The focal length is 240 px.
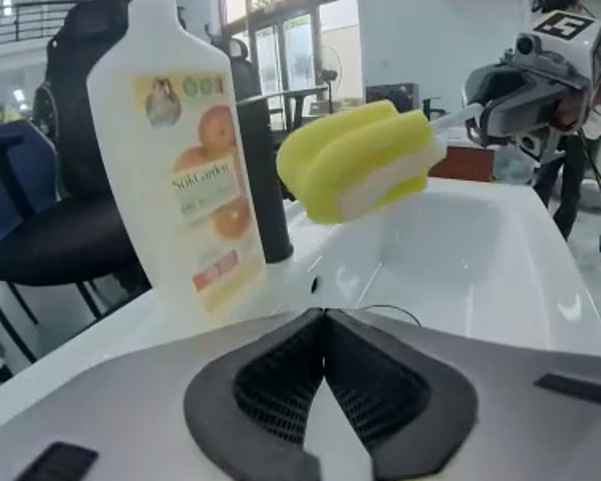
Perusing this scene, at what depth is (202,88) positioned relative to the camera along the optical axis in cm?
13.8

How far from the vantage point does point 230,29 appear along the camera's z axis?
12.469 ft

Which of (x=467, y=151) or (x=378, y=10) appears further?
(x=378, y=10)

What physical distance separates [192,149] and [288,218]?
0.24 meters

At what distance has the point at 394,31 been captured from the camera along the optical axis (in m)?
2.29

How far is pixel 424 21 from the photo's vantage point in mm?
2020

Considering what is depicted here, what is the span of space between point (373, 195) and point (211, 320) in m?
0.16

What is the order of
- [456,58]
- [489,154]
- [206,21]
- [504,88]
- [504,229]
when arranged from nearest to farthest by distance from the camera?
[504,88] → [504,229] → [489,154] → [456,58] → [206,21]

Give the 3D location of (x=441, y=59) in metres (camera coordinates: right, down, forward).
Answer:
(1.816, -2.258, 2.193)

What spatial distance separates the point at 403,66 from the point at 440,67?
50.5cm

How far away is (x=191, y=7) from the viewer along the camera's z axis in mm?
3597

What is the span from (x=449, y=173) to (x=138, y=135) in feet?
3.66

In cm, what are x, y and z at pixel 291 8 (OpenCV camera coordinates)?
(-25.6, -402.5, 301.0)

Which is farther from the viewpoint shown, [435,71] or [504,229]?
[435,71]

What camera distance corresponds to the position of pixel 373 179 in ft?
0.44

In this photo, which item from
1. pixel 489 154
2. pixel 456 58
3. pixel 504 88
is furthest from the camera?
pixel 456 58

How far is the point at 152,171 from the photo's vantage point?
131 mm

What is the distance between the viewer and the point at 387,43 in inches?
95.71

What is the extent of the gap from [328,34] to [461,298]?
14.178 feet

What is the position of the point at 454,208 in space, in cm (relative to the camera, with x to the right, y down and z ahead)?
(27.6, -4.8, 37.9)

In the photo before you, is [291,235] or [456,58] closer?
[291,235]

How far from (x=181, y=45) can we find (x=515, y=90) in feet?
0.98

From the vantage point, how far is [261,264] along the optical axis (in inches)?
9.54
